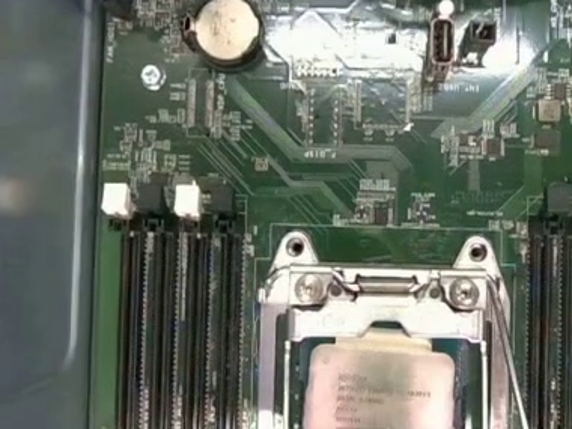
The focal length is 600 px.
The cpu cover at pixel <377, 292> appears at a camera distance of 17.6 centimeters.
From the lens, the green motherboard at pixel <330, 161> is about 18.5 centimeters away.
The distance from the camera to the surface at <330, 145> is 18.5 centimeters.
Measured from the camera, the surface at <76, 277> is 18.6 centimeters away.
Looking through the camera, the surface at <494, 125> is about 18.0 centimeters away.
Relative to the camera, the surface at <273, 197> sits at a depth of 18.7 centimeters.
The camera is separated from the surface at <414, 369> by 17.1 centimeters.
